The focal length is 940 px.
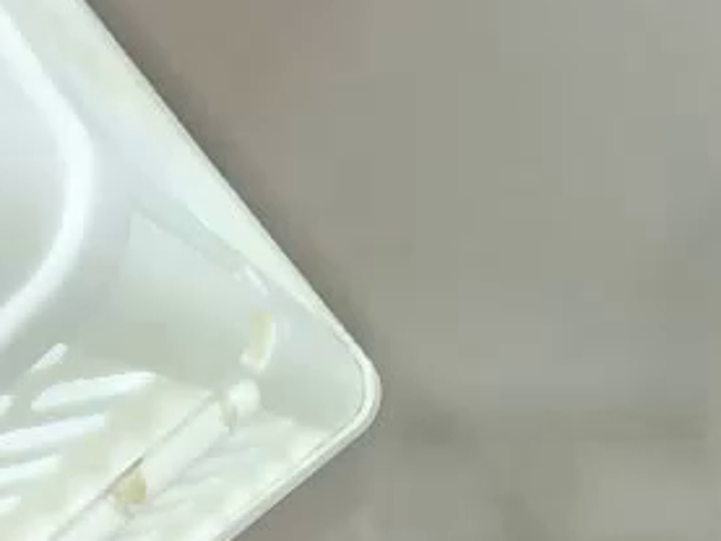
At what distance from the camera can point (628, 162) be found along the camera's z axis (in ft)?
0.83

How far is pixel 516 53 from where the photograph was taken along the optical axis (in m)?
0.27

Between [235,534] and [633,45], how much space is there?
0.18 meters

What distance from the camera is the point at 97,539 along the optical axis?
161mm

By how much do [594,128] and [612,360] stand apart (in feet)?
0.21

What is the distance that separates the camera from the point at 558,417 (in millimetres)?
241

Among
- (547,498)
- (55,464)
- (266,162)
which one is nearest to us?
(55,464)

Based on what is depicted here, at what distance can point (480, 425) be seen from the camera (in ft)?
0.80

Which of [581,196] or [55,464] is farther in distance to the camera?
[581,196]

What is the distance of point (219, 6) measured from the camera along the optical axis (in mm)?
291

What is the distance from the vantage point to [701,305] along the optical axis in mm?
240

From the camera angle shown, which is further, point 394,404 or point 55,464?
point 394,404

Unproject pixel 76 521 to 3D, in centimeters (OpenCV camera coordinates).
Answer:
(-4.9, 4.2, 15.4)

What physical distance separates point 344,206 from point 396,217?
0.050 feet

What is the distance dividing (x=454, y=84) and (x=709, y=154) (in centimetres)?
7.5

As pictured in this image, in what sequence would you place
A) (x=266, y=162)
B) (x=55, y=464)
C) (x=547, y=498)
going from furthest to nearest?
(x=266, y=162) > (x=547, y=498) > (x=55, y=464)

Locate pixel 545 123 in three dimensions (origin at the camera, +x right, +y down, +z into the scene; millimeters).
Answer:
(51, -42, 260)

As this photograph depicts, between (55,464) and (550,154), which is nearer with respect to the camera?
(55,464)

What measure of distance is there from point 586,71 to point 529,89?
0.057ft

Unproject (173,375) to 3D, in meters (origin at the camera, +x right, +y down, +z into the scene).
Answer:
(-0.028, 0.015, 0.138)

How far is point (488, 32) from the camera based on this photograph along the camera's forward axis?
27.0 centimetres

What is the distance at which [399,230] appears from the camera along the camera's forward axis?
261 millimetres

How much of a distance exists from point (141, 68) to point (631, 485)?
0.19 m
